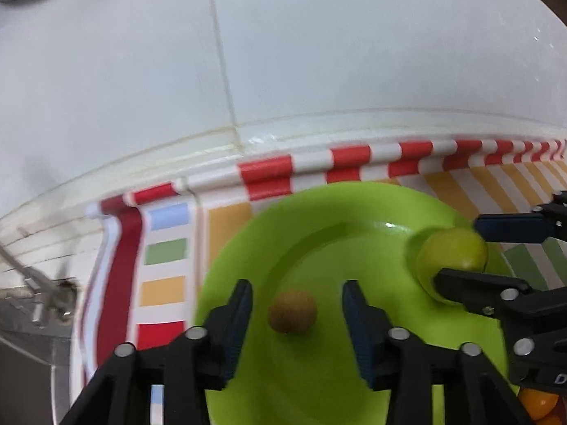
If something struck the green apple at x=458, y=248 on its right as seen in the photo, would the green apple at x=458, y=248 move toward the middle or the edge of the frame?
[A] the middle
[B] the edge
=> [A] the middle
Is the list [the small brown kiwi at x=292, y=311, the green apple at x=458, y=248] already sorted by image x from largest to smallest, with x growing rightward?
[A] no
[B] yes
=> [A] no
